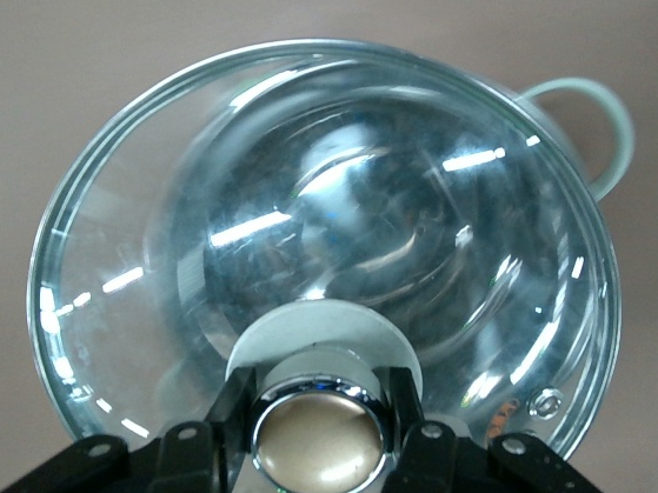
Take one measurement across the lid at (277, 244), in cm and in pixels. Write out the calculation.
True size ≈ 23.7 cm
Endpoints: (38, 240), (611, 251)
Size in pixels = √((611 - 38)² + (251 - 240)²) = 573 px
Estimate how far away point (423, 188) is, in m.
0.226
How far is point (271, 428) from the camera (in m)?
0.133
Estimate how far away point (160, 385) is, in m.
0.222
